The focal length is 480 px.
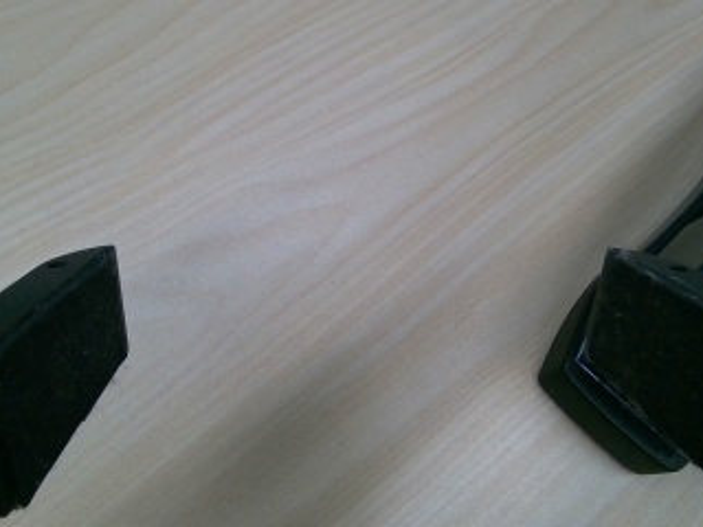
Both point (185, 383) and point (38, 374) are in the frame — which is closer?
point (38, 374)

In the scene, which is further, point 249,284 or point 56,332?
point 249,284

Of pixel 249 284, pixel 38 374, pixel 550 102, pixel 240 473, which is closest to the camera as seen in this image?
pixel 38 374

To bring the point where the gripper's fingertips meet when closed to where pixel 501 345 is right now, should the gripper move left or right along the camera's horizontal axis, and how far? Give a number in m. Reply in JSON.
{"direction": "right", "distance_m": 0.050}

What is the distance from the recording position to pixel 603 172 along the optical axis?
0.21 m

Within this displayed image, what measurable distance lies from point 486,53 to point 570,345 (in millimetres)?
137

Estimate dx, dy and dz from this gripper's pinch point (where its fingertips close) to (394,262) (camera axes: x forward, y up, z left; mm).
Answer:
(64, 2, -12)

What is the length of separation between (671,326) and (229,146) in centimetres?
15.5

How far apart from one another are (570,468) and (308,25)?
0.666ft

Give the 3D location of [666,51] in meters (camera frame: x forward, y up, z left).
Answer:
(0.238, 0.102, -0.152)

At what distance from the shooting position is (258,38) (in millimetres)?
205

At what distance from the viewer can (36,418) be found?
6.5cm

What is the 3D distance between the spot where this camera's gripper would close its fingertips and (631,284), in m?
0.05

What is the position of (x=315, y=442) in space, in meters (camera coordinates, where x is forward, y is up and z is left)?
(0.150, -0.056, 0.012)

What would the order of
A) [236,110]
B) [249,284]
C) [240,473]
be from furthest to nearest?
[236,110] → [249,284] → [240,473]

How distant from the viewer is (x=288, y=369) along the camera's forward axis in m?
0.16

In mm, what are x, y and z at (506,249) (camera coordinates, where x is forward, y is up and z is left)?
(185, 5, -59)

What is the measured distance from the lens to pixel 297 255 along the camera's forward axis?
171 millimetres

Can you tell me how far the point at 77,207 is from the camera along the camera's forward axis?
0.541 ft

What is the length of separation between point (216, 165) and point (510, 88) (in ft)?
0.44

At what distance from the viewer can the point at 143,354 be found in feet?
0.49

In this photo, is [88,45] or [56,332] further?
[88,45]

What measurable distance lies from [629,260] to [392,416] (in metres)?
0.10

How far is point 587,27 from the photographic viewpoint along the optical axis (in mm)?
237

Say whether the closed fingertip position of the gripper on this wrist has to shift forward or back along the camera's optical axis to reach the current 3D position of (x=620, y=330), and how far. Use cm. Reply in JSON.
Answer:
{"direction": "back", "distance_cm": 2.6}

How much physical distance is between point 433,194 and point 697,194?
104mm

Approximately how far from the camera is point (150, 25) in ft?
0.65
